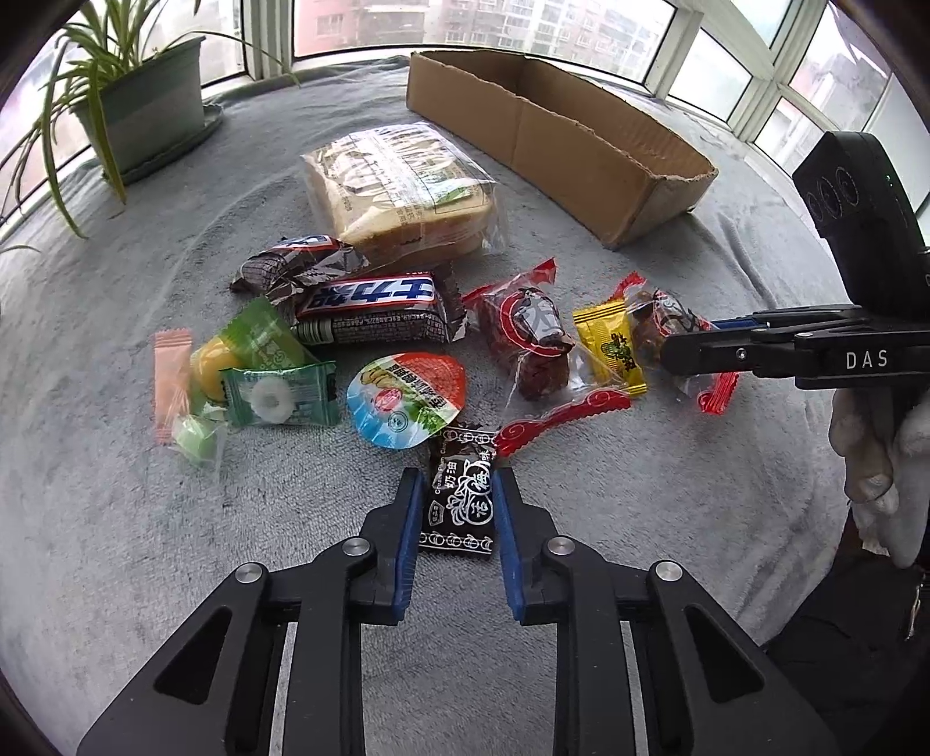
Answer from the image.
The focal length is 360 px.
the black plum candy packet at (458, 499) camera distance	12 centimeters
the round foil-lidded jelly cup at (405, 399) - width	4 centimeters
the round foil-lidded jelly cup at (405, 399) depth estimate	12 centimeters
